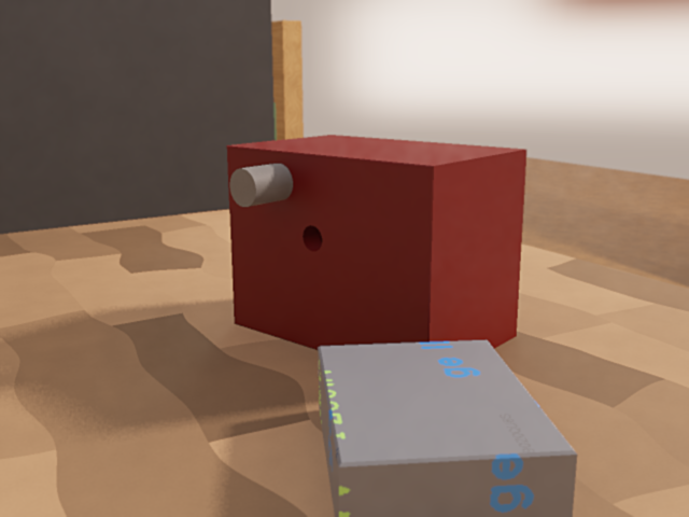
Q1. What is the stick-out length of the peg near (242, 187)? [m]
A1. 0.022

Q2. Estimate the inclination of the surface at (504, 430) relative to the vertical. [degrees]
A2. 90

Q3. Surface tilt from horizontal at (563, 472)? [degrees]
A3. 90

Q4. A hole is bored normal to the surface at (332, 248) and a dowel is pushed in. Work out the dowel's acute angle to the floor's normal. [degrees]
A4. 90

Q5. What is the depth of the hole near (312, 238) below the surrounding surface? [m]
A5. 0.010

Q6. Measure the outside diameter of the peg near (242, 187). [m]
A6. 0.016

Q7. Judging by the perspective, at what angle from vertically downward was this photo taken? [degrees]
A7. 76

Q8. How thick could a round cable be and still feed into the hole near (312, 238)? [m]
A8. 0.012

